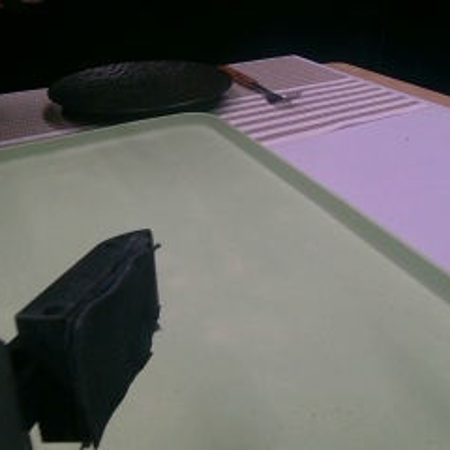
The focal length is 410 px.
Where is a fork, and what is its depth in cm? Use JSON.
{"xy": [280, 100], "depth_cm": 50.6}
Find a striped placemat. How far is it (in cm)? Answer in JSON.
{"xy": [344, 100], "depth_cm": 51.1}
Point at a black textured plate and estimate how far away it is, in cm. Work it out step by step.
Location: (139, 89)
Edges: (47, 93), (231, 83)
Size in pixels = sqrt((231 - 47)**2 + (93 - 83)**2) = 184 px
Physical size ~ 21.2 cm
Depth = focal length * physical size / size in pixels = 410 * 21.2 / 184 = 47.2 cm
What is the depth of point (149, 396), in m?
0.169
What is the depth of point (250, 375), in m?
0.178
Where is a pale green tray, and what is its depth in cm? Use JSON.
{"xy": [323, 351], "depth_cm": 18.9}
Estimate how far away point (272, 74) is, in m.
0.609
